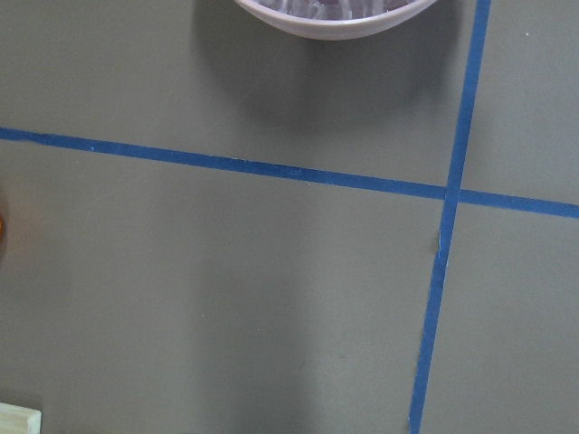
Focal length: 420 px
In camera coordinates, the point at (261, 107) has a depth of 32.7 cm.
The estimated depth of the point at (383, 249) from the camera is 32.4 cm.
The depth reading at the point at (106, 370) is 34.9 cm.
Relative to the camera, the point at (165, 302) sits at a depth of 34.2 cm.
